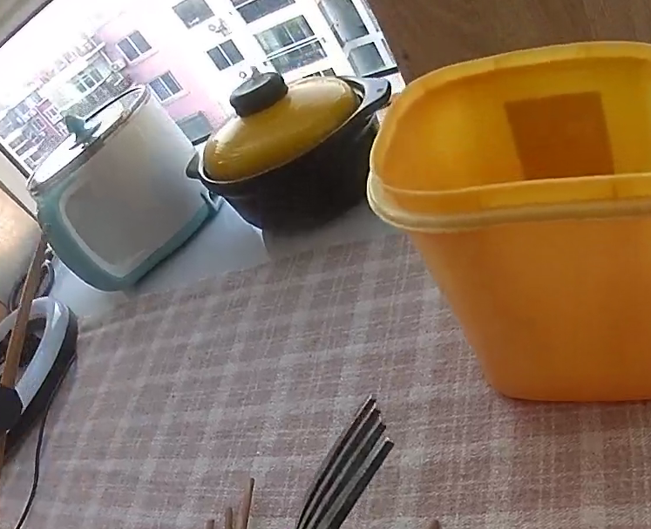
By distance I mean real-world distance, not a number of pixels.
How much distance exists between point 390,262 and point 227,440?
0.560 ft

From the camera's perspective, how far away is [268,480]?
0.977ft

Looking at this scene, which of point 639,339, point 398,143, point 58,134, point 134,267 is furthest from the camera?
point 58,134

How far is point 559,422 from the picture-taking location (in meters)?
0.246

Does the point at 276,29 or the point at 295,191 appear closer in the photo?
the point at 295,191

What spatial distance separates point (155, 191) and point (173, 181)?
0.074 feet

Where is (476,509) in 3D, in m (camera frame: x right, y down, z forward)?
(0.075, 0.114, 0.232)

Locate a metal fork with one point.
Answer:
[346, 472]

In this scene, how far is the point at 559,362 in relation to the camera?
0.743 feet

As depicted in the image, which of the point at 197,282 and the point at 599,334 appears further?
the point at 197,282

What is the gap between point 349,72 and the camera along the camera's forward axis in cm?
61.6

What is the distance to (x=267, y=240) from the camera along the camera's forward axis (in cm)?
49.1

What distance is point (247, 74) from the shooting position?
0.637m

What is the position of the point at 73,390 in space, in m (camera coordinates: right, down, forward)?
(-0.245, 0.113, 0.469)

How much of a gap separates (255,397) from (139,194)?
0.271 m

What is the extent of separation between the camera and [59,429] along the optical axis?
1.431 ft

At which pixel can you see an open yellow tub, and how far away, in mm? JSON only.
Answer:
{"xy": [565, 237], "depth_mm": 168}

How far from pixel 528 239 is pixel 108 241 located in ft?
1.444

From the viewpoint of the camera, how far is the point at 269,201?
0.442 meters
